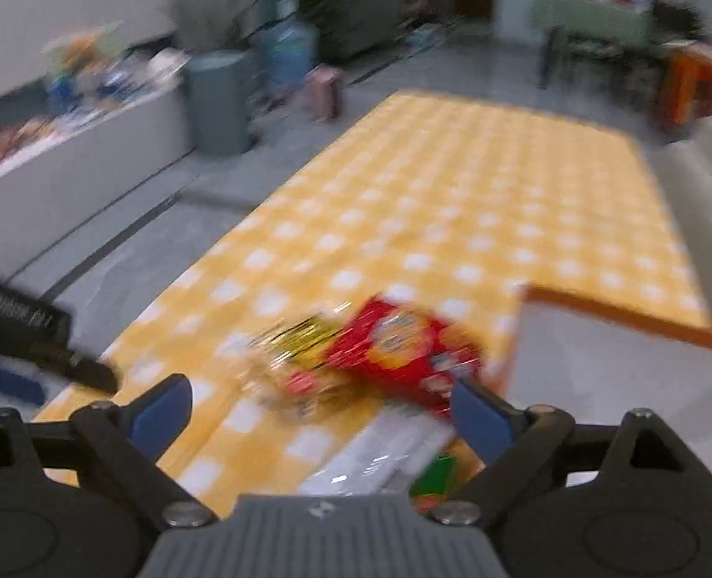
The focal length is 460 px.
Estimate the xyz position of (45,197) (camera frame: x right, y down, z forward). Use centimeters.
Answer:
(-96.1, -28.1, 117.3)

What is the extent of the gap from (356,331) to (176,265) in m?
0.940

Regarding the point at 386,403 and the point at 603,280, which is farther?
the point at 603,280

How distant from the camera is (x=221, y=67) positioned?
59.30 inches

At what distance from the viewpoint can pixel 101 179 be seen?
1375mm

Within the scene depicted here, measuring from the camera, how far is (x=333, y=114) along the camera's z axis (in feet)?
6.651

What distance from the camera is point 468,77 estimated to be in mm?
3022

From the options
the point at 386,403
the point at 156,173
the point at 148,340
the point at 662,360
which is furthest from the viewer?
the point at 156,173

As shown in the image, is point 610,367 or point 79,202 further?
point 79,202

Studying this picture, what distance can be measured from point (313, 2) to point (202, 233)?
7.060ft

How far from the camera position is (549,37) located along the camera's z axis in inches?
107.03

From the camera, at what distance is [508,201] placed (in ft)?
2.000

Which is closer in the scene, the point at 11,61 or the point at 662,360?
the point at 662,360

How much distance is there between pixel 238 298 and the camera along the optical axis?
443mm

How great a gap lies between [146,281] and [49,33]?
41.05 inches

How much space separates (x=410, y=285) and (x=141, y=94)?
1521mm

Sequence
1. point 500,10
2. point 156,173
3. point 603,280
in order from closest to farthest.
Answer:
1. point 603,280
2. point 156,173
3. point 500,10

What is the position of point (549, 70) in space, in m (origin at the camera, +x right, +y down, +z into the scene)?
(1.442, -1.575, 2.886)

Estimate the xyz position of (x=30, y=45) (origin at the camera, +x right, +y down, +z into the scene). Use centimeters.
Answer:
(-111.0, -83.8, 111.9)

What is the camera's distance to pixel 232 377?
0.365 metres

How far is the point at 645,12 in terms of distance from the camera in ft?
7.049

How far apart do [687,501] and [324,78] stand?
2119 mm

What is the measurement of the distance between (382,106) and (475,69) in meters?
2.787
